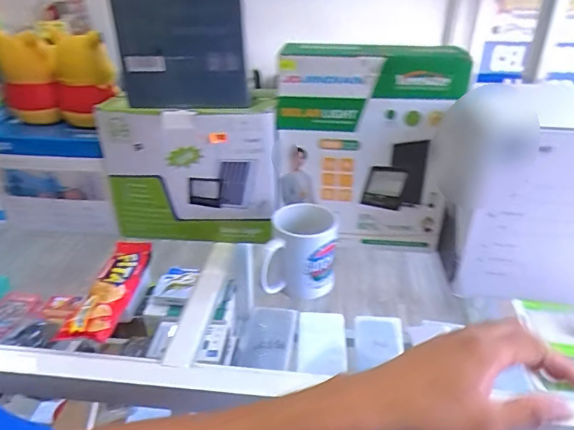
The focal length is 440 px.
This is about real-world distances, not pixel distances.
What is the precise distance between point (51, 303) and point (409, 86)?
794 mm

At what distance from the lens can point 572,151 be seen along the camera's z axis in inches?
17.75

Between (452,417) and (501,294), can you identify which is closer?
(452,417)

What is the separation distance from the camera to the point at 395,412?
11.73 inches

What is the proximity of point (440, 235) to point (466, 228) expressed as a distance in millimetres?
90

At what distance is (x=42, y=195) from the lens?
0.636m

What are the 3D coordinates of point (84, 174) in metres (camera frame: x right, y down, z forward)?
(-0.286, -0.057, 0.618)

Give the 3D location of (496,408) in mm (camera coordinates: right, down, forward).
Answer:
(138, 128, 290)

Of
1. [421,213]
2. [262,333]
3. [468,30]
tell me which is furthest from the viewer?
[468,30]

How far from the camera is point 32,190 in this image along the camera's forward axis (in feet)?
2.068

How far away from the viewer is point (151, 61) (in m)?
0.521

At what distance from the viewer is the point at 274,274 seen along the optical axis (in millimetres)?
540

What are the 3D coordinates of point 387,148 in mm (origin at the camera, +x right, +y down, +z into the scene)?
(131, -87, 572)

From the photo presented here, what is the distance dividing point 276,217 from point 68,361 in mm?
283

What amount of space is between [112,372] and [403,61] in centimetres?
47.0

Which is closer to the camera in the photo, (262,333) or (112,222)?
(112,222)

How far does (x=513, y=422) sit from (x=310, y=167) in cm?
38.8

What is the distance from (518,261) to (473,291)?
66 millimetres

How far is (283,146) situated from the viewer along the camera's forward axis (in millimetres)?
590

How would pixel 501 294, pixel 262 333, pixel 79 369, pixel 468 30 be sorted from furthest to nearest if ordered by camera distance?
pixel 468 30
pixel 262 333
pixel 501 294
pixel 79 369

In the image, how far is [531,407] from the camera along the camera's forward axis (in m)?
0.294

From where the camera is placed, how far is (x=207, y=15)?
0.560m
